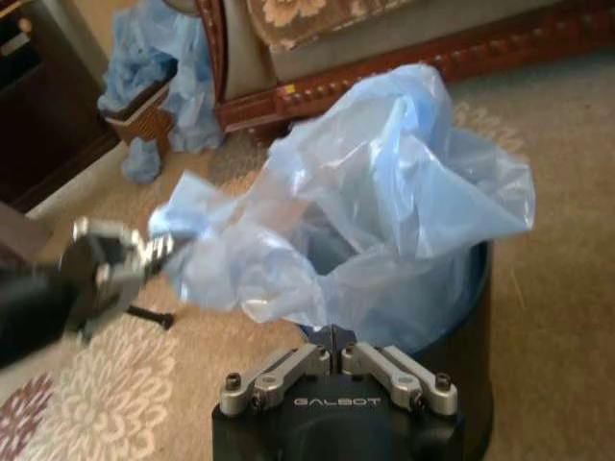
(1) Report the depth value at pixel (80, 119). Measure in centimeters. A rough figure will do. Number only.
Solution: 188
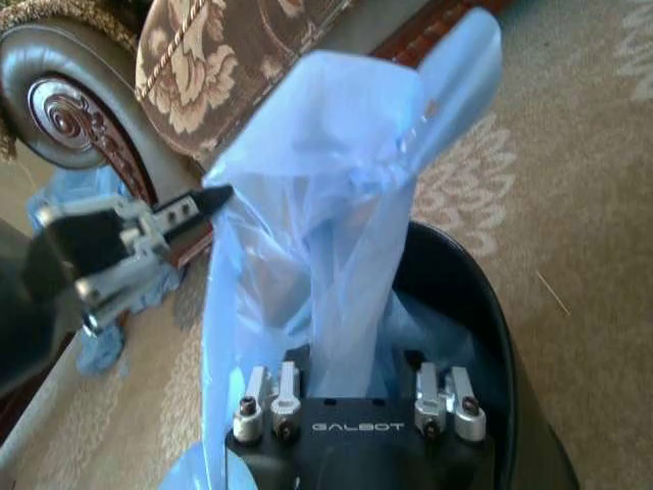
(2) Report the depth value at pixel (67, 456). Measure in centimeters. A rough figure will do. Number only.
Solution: 106
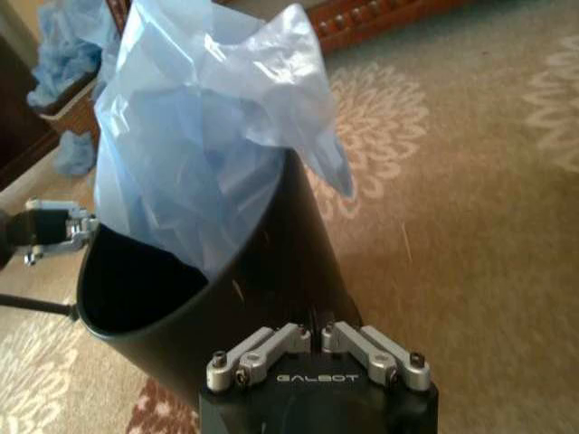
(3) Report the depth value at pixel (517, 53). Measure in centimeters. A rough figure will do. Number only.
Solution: 58
